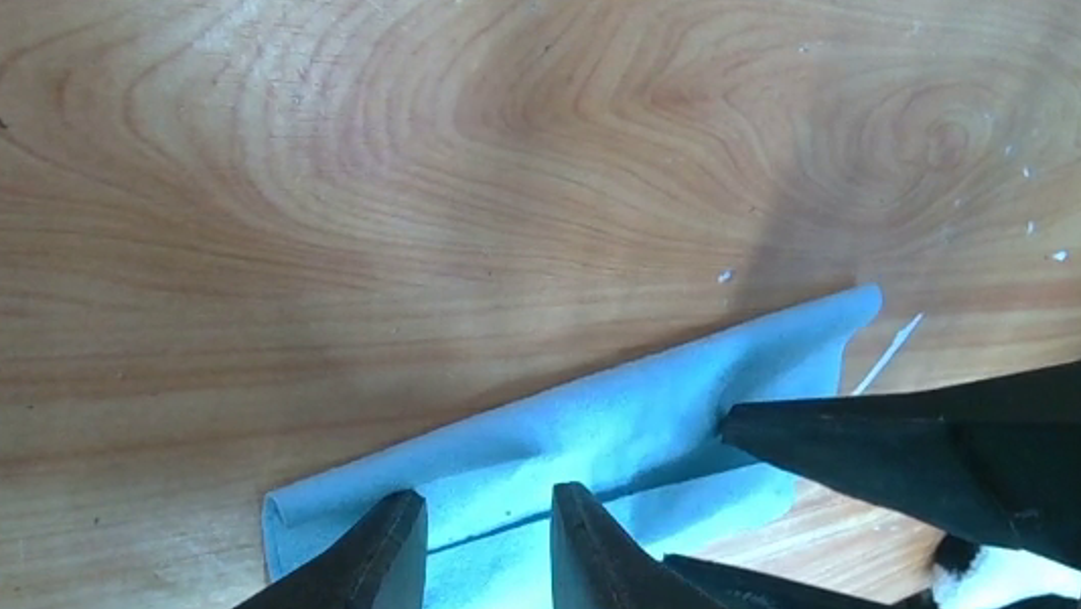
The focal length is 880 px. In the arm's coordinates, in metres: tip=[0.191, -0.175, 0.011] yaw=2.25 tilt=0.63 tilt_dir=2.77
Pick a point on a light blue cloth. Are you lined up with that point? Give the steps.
Light blue cloth: at (627, 427)
Spot straight below the gripper: (467, 475)
Error right in the picture ~ 0.036 m
Error up in the picture ~ -0.002 m
Picture right, in the arm's axes = (cos(yaw), sin(yaw)) = (cos(2.25), sin(2.25)) = (-0.628, 0.778)
Picture up, in the arm's axes = (-sin(yaw), cos(yaw)) = (-0.778, -0.628)
Move = error right * picture right + error up * picture up = 0.036 * (-0.628, 0.778) + (-0.002) * (-0.778, -0.628) = (-0.021, 0.029) m
Goal = tip + move = (0.191, -0.175) + (-0.021, 0.029) = (0.170, -0.146) m
Length of the move = sqrt((-0.021)**2 + 0.029**2) = 0.036 m
Lined up (within 0.02 m)? 0.036 >= 0.02, so no
